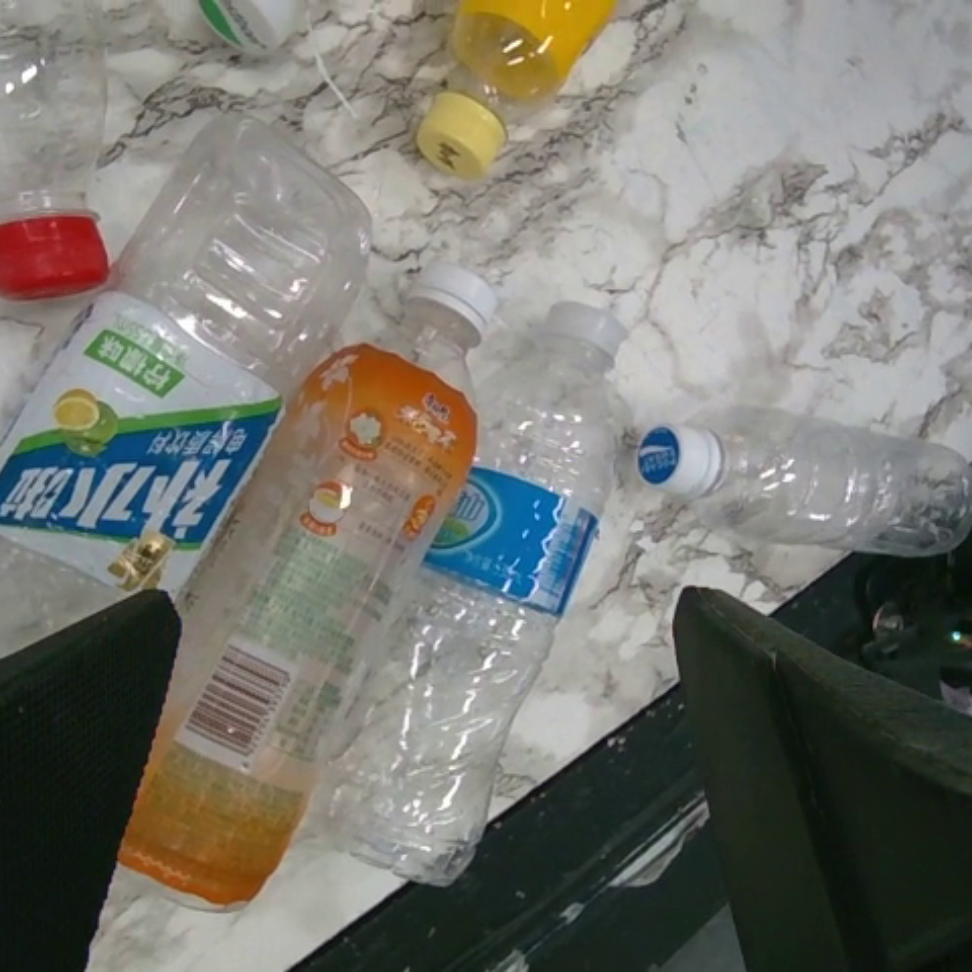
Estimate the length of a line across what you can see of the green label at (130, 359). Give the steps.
True size ~ 2.4 cm
Edge pixels: (93, 339), (175, 384)
Size in pixels = sqrt((175 - 93)**2 + (384 - 339)**2) = 94 px
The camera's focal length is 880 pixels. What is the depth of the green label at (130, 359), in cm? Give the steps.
Distance = focal length * true size / size in pixels = 880 * 2.4 / 94 = 22.5 cm
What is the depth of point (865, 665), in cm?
51.2
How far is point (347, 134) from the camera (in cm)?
33.0
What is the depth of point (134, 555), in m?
0.235
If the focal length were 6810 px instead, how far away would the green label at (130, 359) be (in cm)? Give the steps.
Distance = focal length * true size / size in pixels = 6810 * 2.4 / 94 = 173.9 cm
